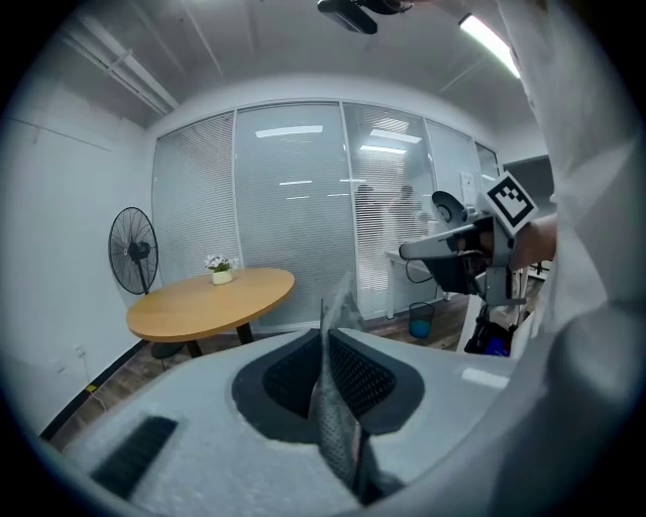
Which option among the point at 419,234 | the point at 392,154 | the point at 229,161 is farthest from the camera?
the point at 419,234

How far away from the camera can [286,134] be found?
1.22 m

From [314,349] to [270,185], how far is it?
144.8cm

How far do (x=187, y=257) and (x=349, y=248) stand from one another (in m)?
1.65

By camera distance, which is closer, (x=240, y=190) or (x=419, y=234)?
(x=240, y=190)

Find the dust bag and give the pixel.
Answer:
(336,425)

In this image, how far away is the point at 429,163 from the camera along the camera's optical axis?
4.762ft

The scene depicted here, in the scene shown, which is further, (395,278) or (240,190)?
(395,278)

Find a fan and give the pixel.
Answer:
(132, 252)

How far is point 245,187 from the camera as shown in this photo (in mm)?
1248

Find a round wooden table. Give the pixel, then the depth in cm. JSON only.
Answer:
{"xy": [212, 300], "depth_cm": 60.3}

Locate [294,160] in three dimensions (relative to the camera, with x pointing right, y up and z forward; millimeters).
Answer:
(-267, 876, 1271)

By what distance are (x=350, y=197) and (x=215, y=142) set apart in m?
1.48

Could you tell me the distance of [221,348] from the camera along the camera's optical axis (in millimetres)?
1186

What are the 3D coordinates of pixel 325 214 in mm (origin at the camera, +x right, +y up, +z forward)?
(23, 368, 1381)

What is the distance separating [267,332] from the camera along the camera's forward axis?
4.905 ft

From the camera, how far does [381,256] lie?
151.4 cm

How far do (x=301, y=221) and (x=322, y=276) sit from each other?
554mm

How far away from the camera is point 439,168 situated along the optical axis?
4.839 ft

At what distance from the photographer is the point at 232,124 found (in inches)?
44.25
